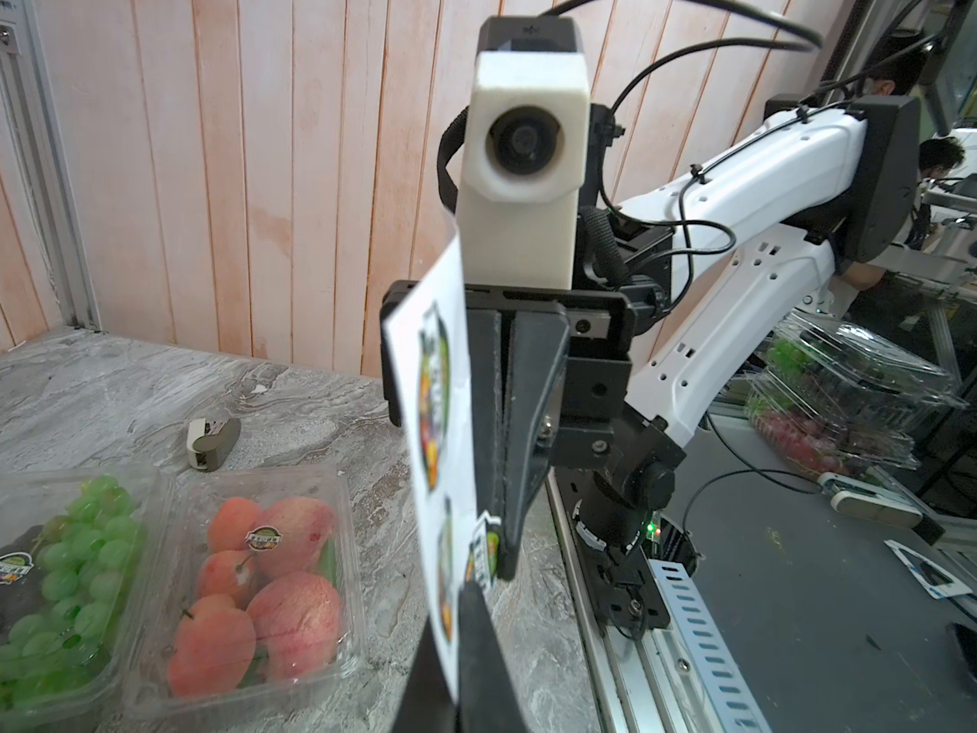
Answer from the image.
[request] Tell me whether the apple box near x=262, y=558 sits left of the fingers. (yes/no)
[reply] Yes.
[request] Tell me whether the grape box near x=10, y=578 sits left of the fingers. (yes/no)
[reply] Yes.
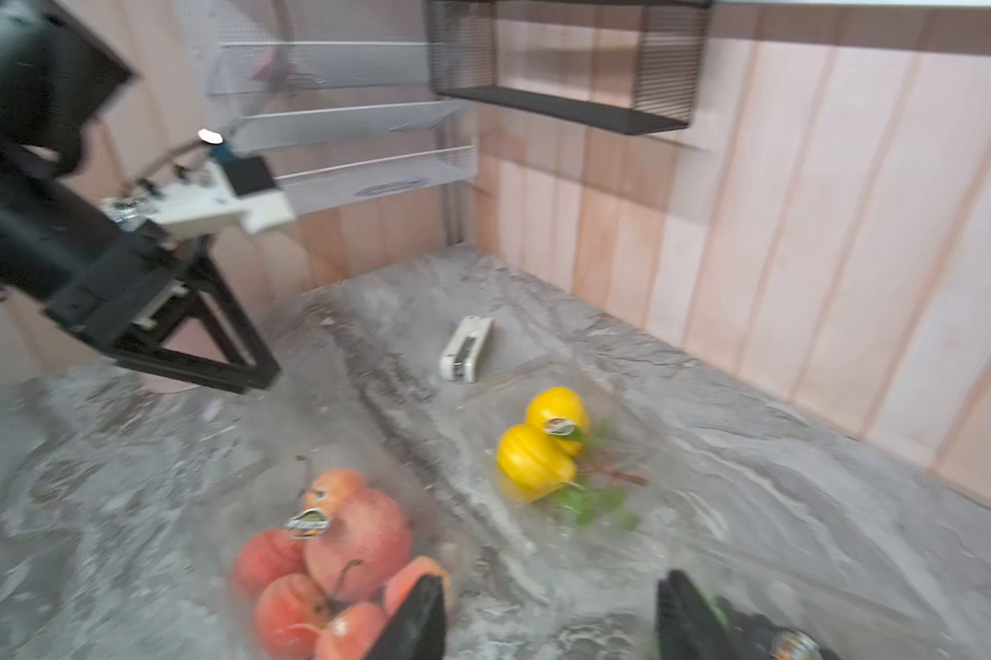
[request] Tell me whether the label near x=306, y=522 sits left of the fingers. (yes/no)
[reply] Yes.
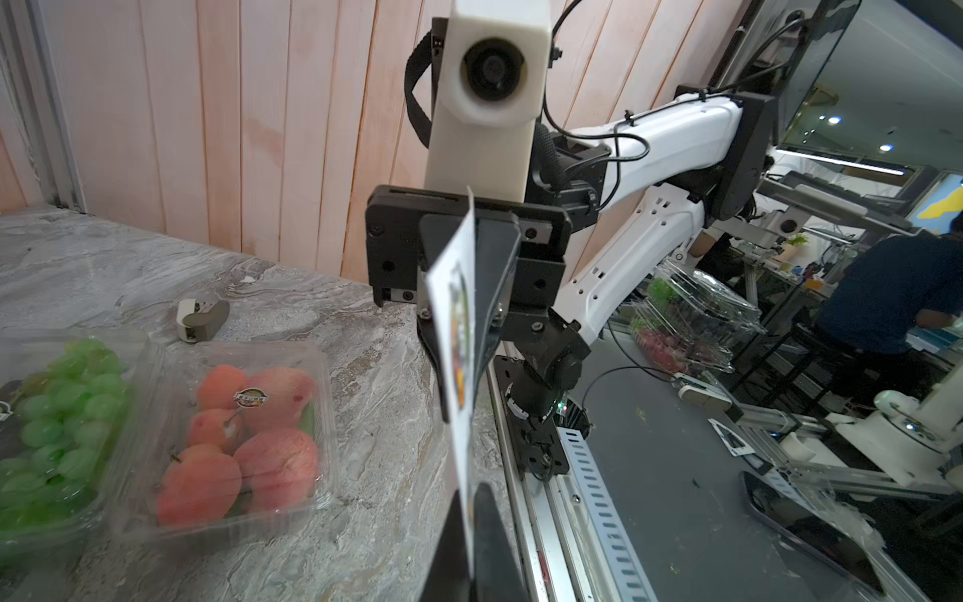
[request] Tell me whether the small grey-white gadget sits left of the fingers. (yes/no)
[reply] Yes.
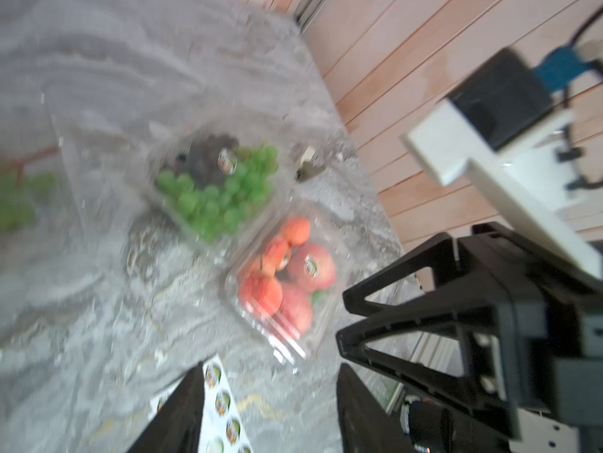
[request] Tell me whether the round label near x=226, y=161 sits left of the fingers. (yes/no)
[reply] Yes.
